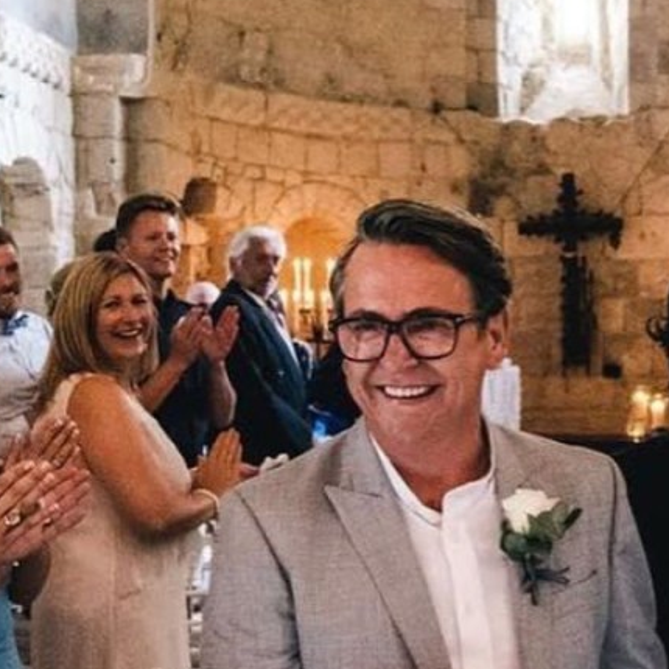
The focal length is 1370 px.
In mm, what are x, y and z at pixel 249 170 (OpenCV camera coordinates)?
(-618, -1213, 10258)

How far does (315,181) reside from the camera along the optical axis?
10.6 m

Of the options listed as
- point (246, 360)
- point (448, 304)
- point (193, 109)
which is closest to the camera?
point (448, 304)

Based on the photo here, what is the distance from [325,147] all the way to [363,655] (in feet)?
30.9

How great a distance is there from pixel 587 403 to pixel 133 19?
15.1ft

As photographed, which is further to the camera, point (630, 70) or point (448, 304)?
point (630, 70)

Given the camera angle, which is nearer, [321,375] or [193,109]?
[321,375]

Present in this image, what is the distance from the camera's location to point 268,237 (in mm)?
5190

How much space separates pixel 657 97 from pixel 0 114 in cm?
552

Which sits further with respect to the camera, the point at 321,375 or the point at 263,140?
the point at 263,140

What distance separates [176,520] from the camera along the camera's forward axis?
2.94 meters

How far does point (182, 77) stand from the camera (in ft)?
31.4

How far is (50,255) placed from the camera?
27.8ft

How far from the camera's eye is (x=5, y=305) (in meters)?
4.77

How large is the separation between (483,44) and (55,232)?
14.5ft

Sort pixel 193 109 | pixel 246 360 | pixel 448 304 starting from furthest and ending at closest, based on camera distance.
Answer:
1. pixel 193 109
2. pixel 246 360
3. pixel 448 304

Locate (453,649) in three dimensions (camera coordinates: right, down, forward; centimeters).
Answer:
(13, 35, 152)

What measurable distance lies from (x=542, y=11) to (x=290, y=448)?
25.2 ft

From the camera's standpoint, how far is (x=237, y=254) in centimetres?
522

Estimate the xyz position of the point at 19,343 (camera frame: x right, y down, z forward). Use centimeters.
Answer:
(-109, 3, 493)

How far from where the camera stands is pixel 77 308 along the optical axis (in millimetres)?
3021

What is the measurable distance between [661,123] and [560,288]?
5.11ft

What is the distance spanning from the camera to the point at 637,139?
10926 millimetres
